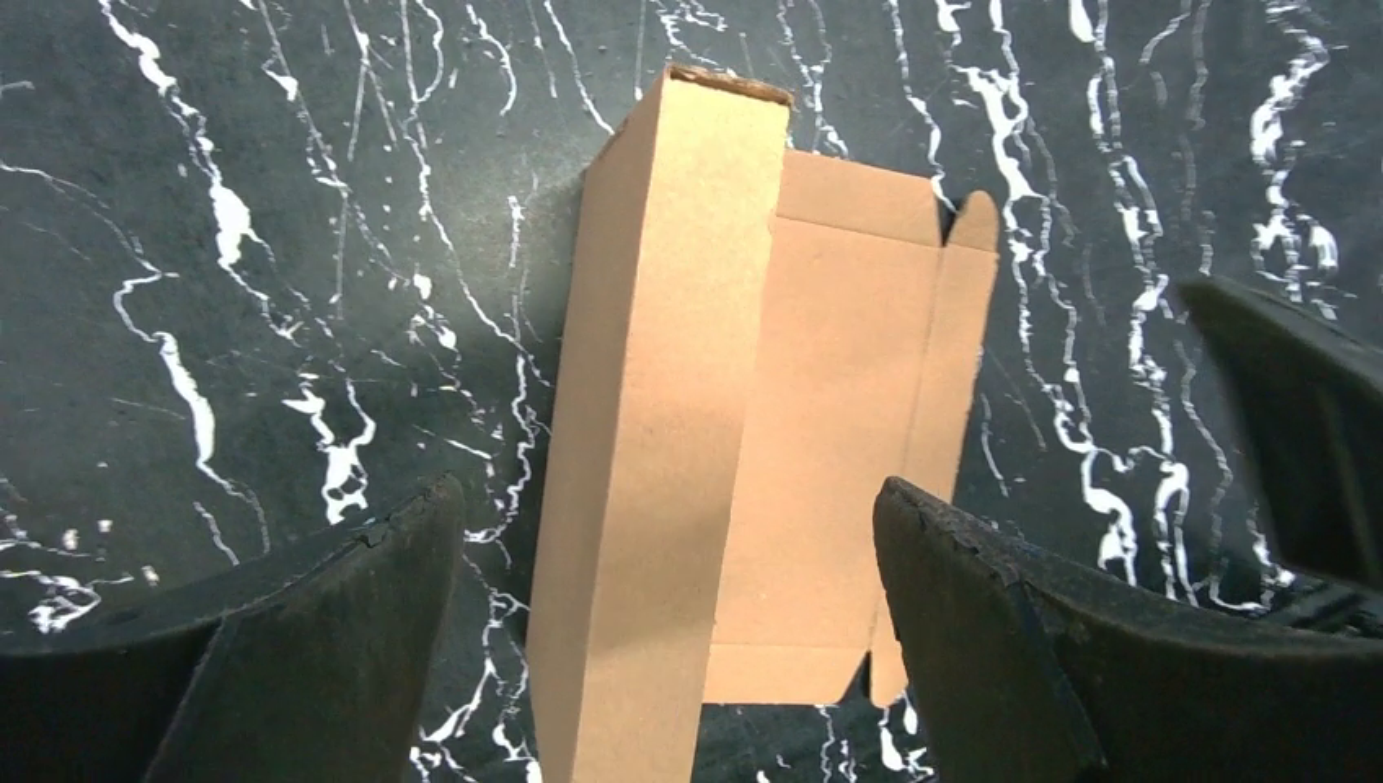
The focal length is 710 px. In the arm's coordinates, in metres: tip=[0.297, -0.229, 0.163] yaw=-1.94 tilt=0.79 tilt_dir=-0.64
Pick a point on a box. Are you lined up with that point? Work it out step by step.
Box: pixel (689, 415)
Where the gripper would land if it went straight down: (653, 468)
Error right in the image: about 0.008 m
Error up in the image: about 0.012 m
Image right, in the arm's axes = (cos(yaw), sin(yaw)) = (cos(-1.94), sin(-1.94)) = (-0.361, -0.933)
Image up, in the arm's axes = (-sin(yaw), cos(yaw)) = (0.933, -0.361)
Move = error right * image right + error up * image up = 0.008 * (-0.361, -0.933) + 0.012 * (0.933, -0.361) = (0.008, -0.012) m
Goal = tip + move = (0.297, -0.229) + (0.008, -0.012) = (0.305, -0.241) m
Length of the move = sqrt(0.008^2 + (-0.012)^2) = 0.014 m
Lined up (within 0.02 m)? 0.014 < 0.02, so yes
